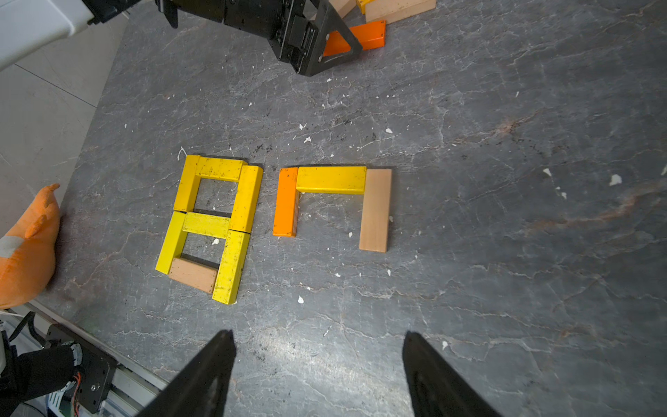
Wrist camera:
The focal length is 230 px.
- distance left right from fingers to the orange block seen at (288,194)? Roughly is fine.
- left by 5 centimeters
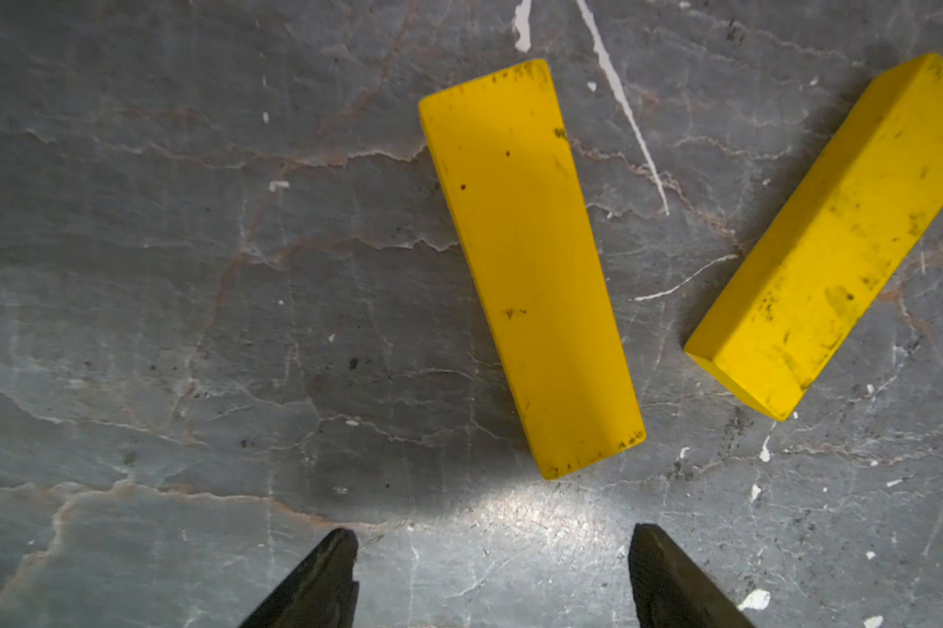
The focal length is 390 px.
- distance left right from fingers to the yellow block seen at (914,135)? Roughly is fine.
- right by 11 centimeters
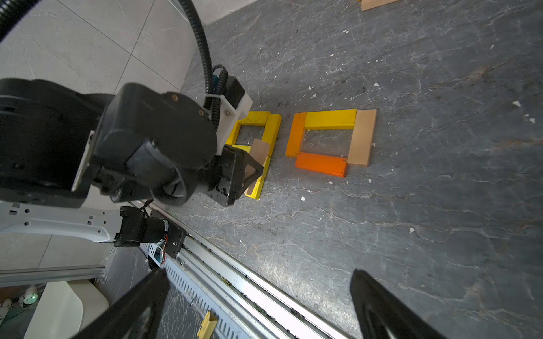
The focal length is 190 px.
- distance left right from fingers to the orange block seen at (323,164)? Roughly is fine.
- right by 10 centimeters
